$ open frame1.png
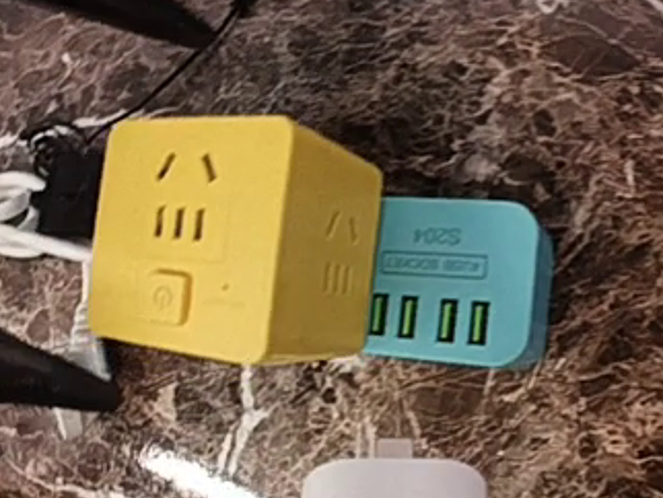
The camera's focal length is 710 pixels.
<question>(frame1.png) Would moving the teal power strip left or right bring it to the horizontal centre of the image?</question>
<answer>left</answer>
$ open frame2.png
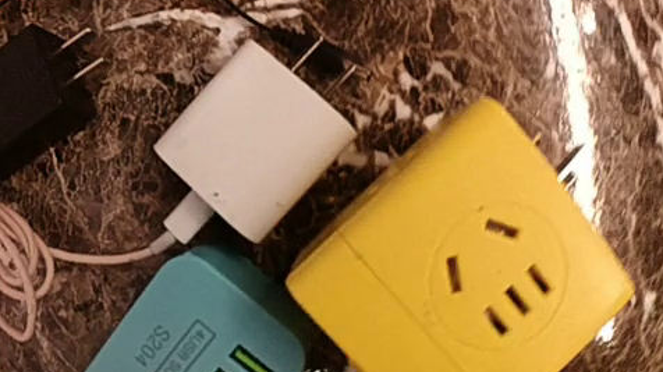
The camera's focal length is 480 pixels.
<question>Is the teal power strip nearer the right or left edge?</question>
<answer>left</answer>
